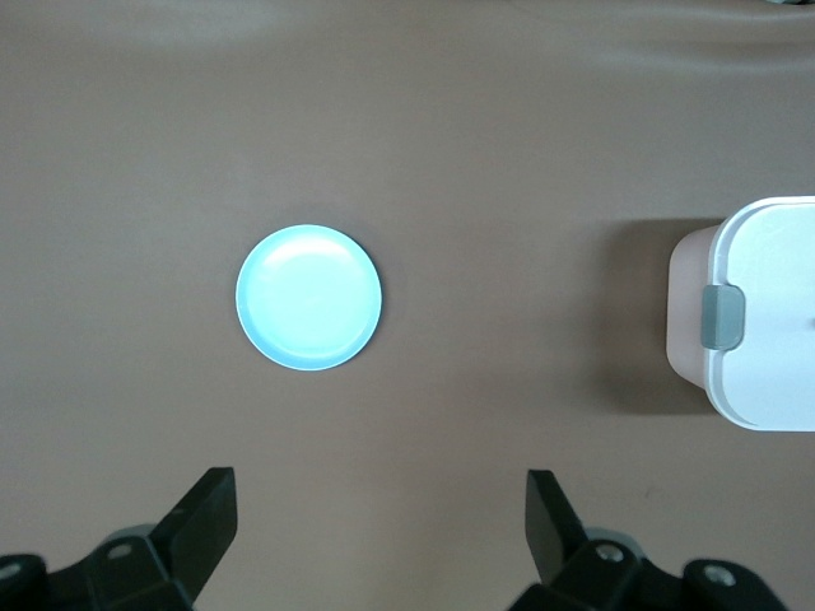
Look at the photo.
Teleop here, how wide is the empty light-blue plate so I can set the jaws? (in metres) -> approximately 0.184 meters
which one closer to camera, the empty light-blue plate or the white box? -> the white box
